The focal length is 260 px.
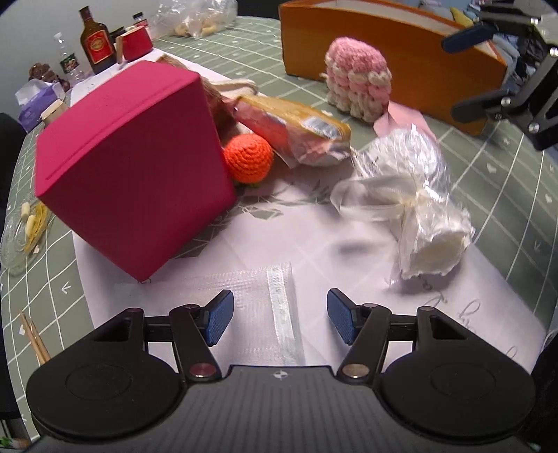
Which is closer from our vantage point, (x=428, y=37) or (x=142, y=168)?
(x=142, y=168)

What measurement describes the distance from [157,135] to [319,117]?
0.123m

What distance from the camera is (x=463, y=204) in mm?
204

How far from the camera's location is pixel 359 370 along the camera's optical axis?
6.0 cm

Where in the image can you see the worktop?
[505, 181]

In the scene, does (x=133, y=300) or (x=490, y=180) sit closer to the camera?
(x=133, y=300)

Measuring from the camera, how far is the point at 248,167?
197mm

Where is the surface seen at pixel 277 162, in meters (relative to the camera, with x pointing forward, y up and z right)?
(0.246, 0.068, -0.003)

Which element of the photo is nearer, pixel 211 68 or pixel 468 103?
pixel 468 103

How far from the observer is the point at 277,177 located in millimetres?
236

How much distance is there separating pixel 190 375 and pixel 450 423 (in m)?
0.063

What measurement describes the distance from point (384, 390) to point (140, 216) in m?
0.164

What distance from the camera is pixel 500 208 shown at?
19.7 cm

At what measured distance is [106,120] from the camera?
11.5 cm

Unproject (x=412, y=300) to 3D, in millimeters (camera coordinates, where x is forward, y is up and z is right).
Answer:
(166, -49, 95)

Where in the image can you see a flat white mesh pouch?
[259,307]

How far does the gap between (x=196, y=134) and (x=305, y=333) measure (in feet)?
0.483

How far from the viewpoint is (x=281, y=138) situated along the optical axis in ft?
0.652

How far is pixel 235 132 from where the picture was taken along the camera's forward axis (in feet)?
0.762
